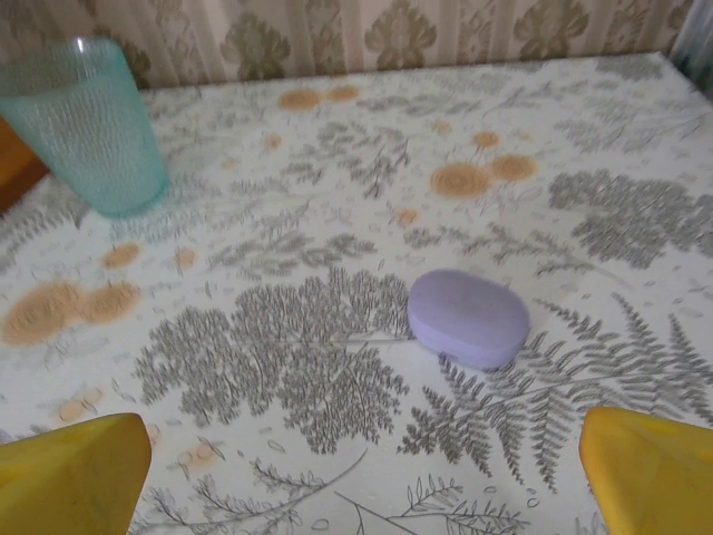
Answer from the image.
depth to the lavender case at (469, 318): 20.6 centimetres
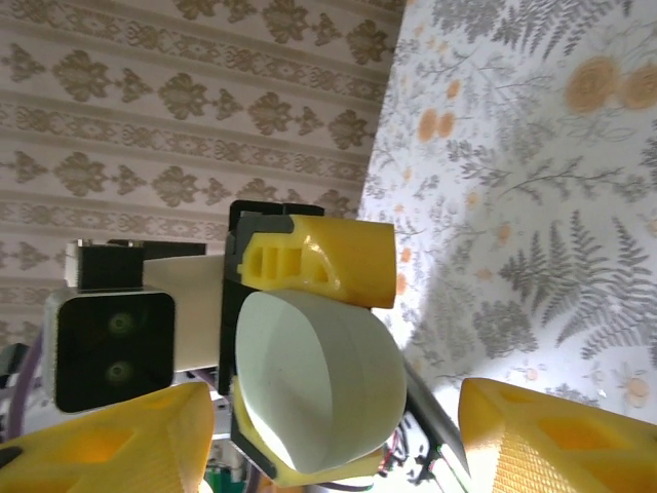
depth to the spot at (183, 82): 60.1 centimetres
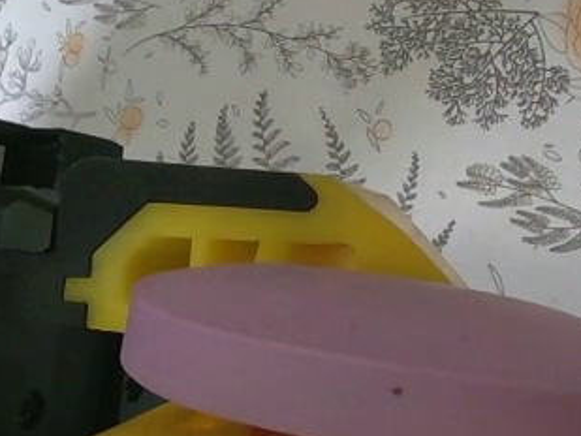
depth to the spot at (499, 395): 6.3 centimetres
